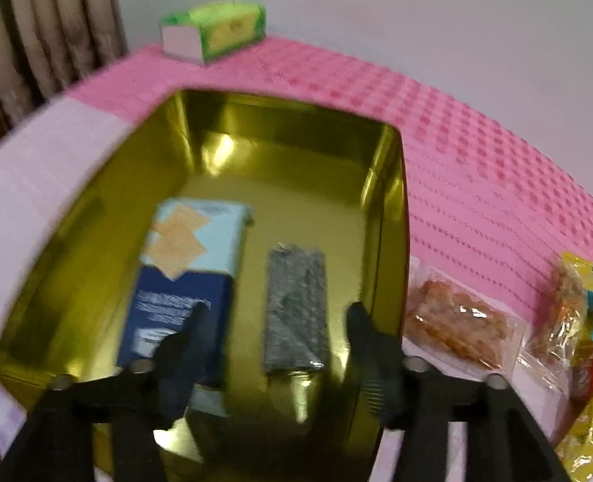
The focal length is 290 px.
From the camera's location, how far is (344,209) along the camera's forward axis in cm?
20.4

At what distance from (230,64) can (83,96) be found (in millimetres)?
207

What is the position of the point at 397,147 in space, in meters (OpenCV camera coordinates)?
(0.067, -0.061, 0.179)

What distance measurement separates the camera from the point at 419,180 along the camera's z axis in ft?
0.765

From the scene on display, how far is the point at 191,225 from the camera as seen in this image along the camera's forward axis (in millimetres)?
165

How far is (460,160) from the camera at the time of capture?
257 mm

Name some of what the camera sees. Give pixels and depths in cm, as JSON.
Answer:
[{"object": "tin", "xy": [395, 215], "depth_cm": 15.7}]

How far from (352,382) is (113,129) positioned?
11.88 inches

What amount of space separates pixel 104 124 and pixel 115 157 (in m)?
0.144

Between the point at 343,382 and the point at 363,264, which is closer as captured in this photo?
the point at 343,382

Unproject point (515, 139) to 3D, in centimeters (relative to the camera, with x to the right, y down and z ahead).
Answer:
(31.3, -14.0, 31.1)

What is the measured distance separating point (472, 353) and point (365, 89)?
305 mm

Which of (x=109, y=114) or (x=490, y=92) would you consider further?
(x=490, y=92)

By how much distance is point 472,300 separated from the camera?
15.5 cm

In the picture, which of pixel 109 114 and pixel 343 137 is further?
pixel 109 114

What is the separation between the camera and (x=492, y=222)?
8.47 inches

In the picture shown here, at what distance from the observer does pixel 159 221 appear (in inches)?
6.55

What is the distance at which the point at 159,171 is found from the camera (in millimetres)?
201
